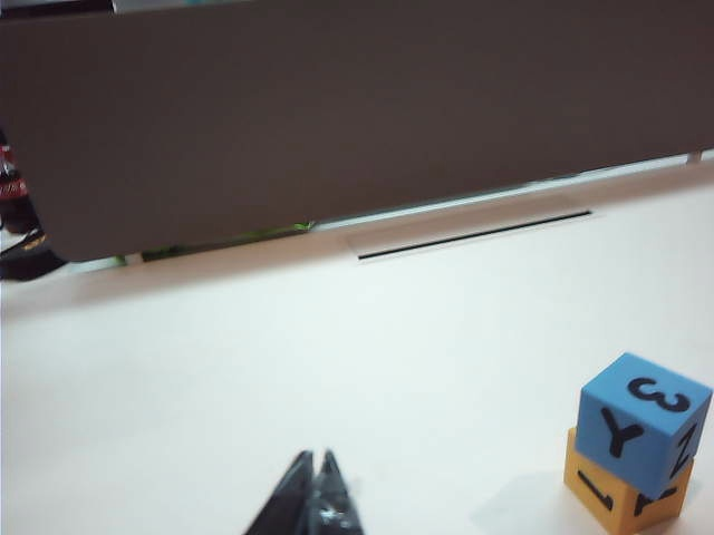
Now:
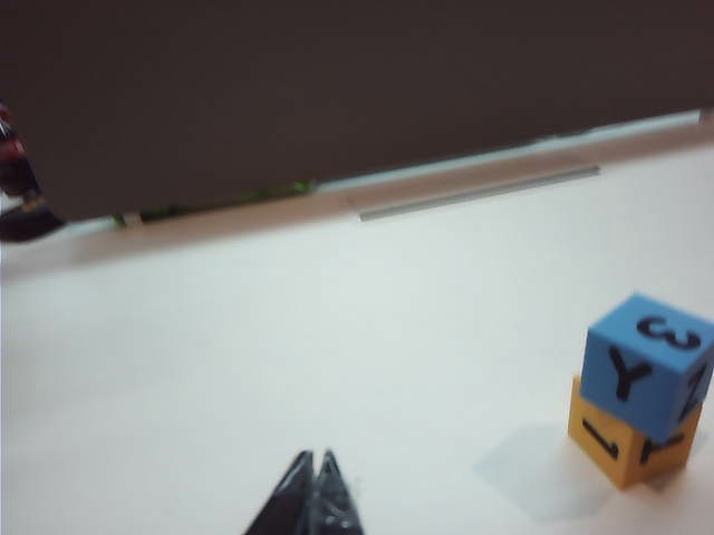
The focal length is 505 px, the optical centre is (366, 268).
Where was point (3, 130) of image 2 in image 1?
[7, 171]
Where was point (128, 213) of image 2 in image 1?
[129, 252]
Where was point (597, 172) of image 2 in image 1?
[589, 215]
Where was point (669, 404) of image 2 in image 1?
[661, 463]
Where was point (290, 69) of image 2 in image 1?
[291, 116]
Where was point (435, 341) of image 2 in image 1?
[433, 388]
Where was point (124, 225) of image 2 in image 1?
[124, 264]
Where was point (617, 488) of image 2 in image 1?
out of view
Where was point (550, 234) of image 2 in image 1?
[544, 278]
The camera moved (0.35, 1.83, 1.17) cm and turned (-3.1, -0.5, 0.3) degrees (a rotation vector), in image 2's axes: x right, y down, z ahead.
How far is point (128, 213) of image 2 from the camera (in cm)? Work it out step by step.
In image 1: (129, 252)
Lens distortion: small
With the camera's turn undone = (129, 252) rotated by (3.1, 0.5, -0.3) degrees = (133, 226)
Parallax in y = 226 − 213 = 13 px
Pixels from centre = 226 − 268 = -42 px
Depth = (focal length × move down − pixels from centre × move ahead) / parallax = (505 × 1.83 − (-42) × 1.17) / 13 = (924.15 − (-49.14)) / 13 = 973.29 / 13 = 74.9 cm
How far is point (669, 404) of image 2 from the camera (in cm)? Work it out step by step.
In image 1: (661, 463)
Lens distortion: small
With the camera's turn undone = (661, 463) rotated by (3.1, 0.5, -0.3) degrees = (662, 432)
Parallax in y = 432 − 404 = 28 px
Pixels from centre = 432 − 268 = 164 px
Depth = (focal length × move down − pixels from centre × move ahead) / parallax = (505 × 1.83 − 164 × 1.17) / 28 = (924.15 − 191.88) / 28 = 732.27 / 28 = 26.2 cm
